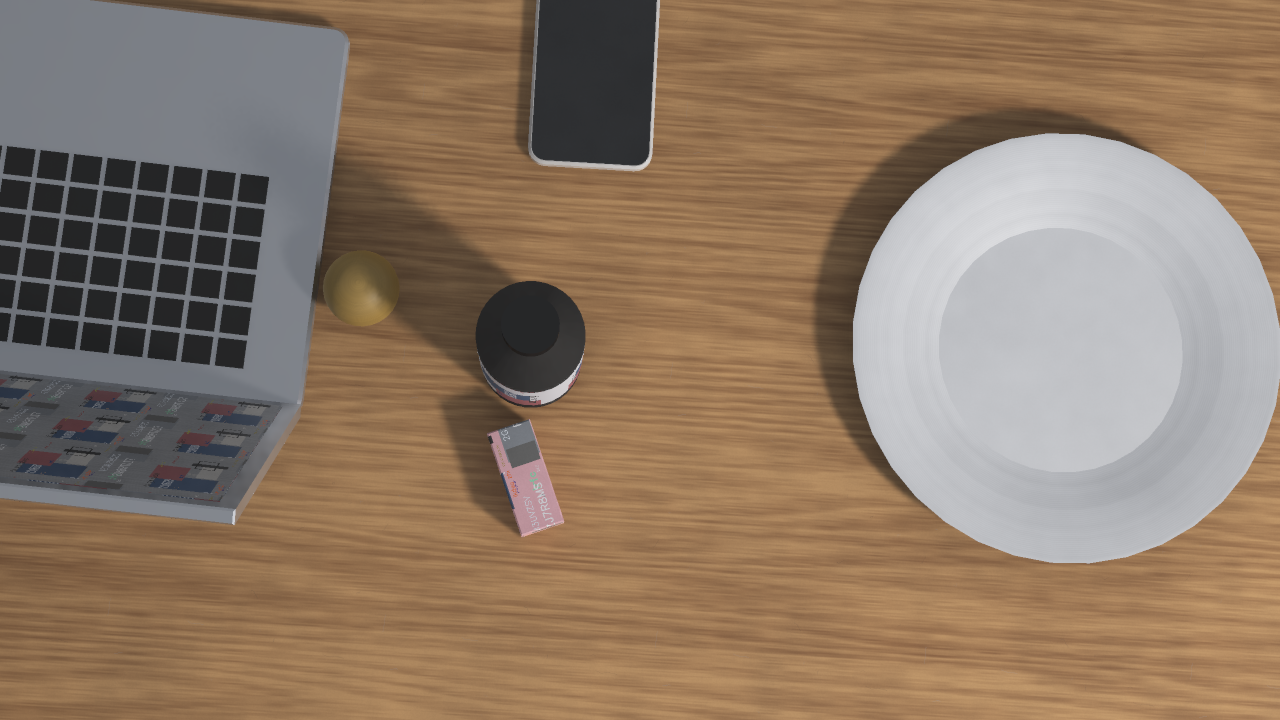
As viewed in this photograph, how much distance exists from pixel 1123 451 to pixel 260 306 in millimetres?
502

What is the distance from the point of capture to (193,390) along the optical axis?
1.166 m

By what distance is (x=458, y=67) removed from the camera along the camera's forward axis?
3.964 feet

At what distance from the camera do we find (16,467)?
3.250ft

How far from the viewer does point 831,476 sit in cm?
119.0

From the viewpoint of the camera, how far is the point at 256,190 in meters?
1.181

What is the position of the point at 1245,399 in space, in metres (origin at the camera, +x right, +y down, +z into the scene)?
(0.349, 0.023, 1.191)

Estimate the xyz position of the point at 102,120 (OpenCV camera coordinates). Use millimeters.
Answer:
(-307, -137, 1182)

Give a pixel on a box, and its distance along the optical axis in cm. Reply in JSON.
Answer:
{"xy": [525, 478], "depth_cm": 115.5}

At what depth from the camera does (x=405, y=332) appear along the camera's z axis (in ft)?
3.897

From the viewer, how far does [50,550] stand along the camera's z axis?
116.3cm

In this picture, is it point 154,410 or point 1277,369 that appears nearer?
point 154,410

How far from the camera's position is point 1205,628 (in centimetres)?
119.0

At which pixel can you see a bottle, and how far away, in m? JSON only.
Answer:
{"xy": [530, 343], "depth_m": 1.053}

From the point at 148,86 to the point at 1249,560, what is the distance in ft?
2.264

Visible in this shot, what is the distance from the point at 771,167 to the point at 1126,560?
30.6 cm

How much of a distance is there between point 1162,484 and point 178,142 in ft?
1.957

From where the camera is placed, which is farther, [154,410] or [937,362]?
[937,362]
